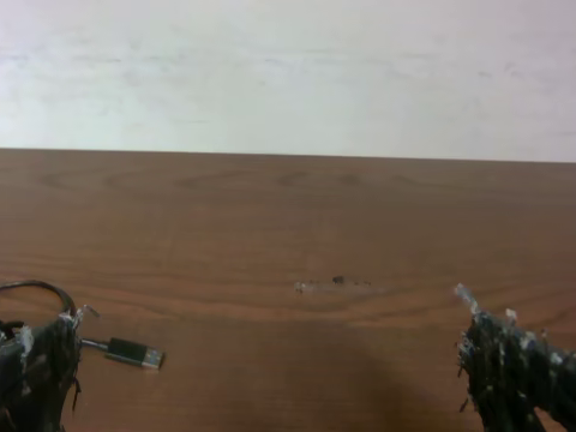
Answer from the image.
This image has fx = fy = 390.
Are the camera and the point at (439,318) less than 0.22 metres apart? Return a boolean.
False
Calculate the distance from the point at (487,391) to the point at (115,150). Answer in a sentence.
The estimated distance from the point at (115,150) to the point at (487,391) is 0.633 metres.
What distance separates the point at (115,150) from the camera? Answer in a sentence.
The distance between the camera and the point at (115,150) comes out to 0.611 metres.
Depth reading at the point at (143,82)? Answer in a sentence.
Looking through the camera, the point at (143,82) is about 0.556 metres away.
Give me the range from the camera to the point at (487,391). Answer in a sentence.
In camera coordinates, the point at (487,391) has a depth of 0.084 metres.
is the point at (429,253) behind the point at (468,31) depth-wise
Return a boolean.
False
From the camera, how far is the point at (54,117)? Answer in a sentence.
Looking through the camera, the point at (54,117) is about 0.581 metres away.
